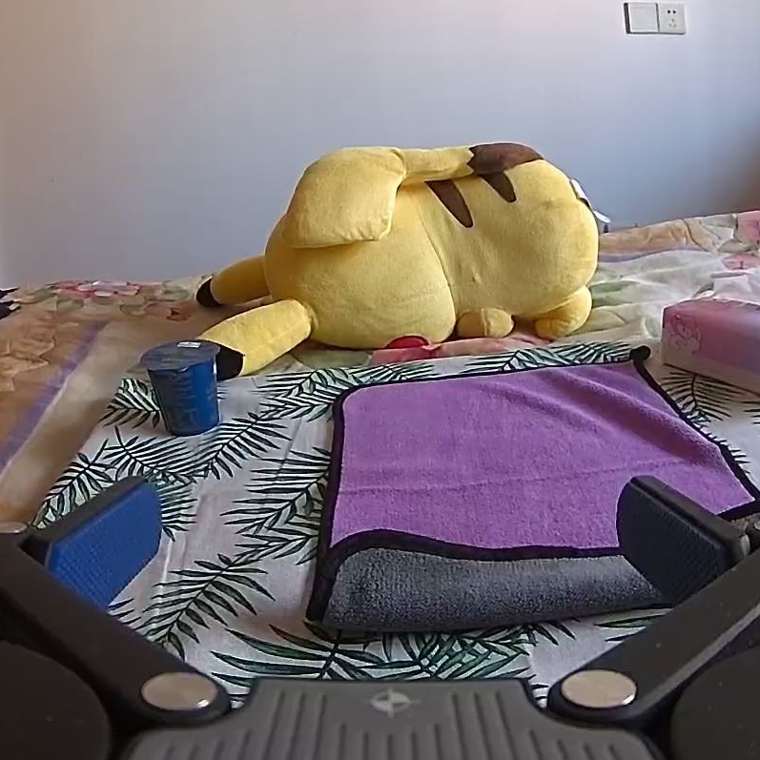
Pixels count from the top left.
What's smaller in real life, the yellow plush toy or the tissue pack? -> the tissue pack
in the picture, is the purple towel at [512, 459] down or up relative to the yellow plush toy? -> down
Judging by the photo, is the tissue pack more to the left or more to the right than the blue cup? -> right
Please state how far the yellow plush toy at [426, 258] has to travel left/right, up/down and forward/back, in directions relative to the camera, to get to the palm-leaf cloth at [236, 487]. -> 0.149 m to the left / 0.187 m down / 0.270 m back
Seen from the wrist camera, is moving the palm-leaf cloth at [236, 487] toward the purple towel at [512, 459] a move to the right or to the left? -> right
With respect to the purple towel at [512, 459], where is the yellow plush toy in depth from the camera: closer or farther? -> farther
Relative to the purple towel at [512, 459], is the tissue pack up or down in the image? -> up
